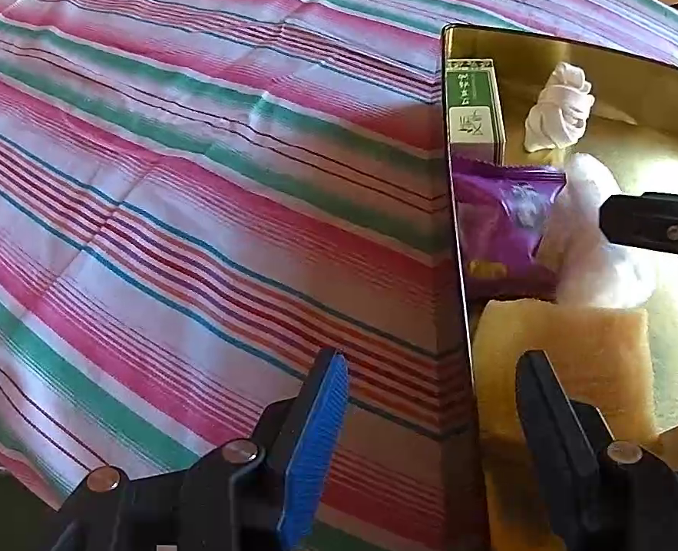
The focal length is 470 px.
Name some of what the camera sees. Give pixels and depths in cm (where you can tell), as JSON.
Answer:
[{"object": "yellow sponge", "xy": [563, 368]}, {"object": "purple snack packet", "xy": [506, 226], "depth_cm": 17.5}, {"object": "green box", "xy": [474, 103], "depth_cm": 21.1}, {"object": "rolled white cloth", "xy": [560, 117], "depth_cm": 20.9}, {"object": "white crumpled plastic bag", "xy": [598, 249], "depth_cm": 16.0}]

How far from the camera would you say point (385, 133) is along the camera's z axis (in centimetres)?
25.0

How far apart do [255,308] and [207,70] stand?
0.175 meters

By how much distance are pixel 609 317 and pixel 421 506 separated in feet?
0.318

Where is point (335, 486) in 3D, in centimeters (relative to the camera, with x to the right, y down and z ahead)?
(-0.4, 7.6, 15.9)

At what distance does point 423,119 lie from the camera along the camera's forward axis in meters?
0.257

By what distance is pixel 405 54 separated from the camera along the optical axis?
0.951 feet

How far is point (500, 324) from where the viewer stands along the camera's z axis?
6.23 inches

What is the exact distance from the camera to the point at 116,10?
12.88 inches

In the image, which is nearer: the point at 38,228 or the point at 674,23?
the point at 38,228

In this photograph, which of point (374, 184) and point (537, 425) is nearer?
point (537, 425)

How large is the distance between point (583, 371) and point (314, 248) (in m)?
0.123

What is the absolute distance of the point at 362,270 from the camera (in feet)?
0.673

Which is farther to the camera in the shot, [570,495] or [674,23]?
[674,23]

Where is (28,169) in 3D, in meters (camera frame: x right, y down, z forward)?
(-0.190, -0.056, 0.235)

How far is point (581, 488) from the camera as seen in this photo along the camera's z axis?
6.3 cm

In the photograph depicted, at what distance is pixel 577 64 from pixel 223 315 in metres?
0.240

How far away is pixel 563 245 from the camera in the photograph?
17.3 centimetres
